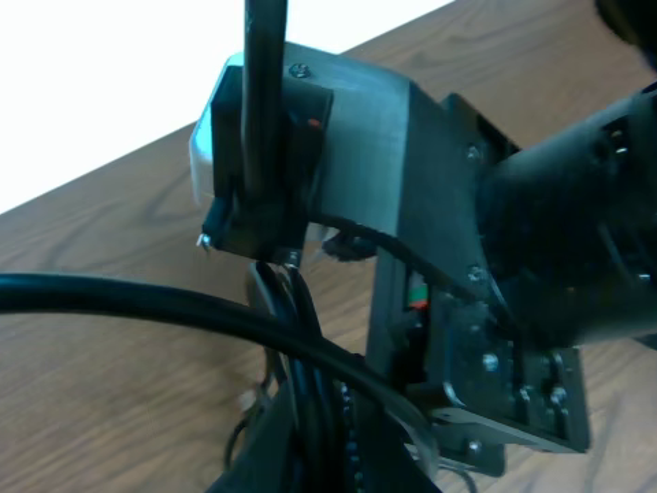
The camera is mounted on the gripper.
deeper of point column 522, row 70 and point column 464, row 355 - point column 522, row 70
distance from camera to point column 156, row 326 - 44 cm
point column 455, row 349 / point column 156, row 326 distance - 39 cm
